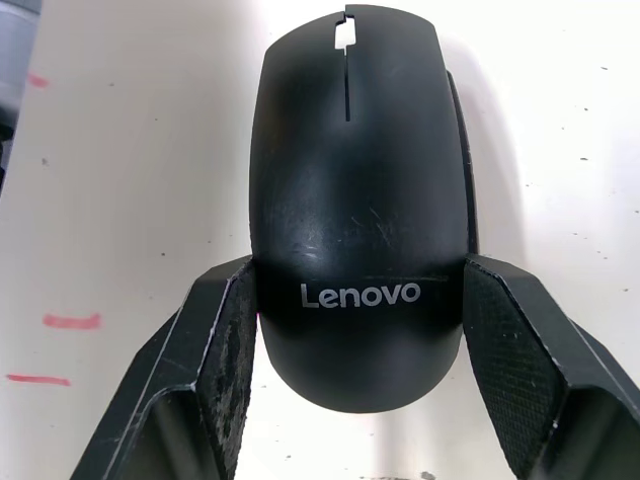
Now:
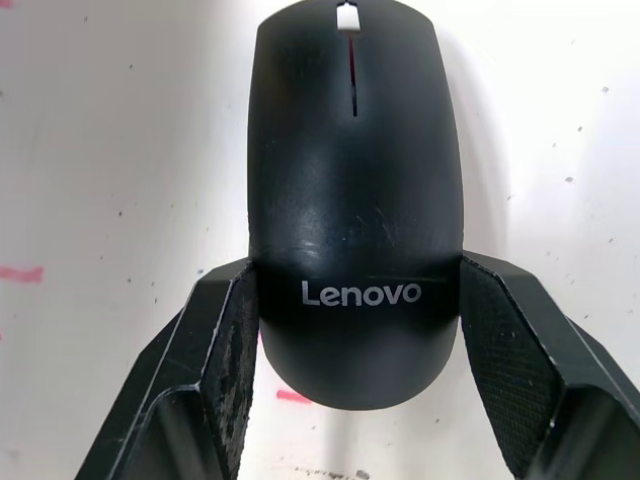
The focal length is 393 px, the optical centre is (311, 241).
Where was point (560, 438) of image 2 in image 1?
on the gripper
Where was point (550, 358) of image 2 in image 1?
on the gripper
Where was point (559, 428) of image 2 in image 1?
on the gripper
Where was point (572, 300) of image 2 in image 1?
out of view
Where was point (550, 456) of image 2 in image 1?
on the gripper
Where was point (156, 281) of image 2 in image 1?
hidden
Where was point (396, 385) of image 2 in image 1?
on the gripper
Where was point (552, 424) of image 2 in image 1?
on the gripper
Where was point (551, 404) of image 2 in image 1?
on the gripper
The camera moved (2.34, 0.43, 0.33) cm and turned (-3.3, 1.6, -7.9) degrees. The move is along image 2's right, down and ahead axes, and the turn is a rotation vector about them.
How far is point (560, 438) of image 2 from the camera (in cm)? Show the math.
Same point in image 1: it moves with the camera, so can't triangulate
Estimated depth ≈ 5.6 cm
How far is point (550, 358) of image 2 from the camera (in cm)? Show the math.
Same point in image 1: it moves with the camera, so can't triangulate
Estimated depth ≈ 5.7 cm
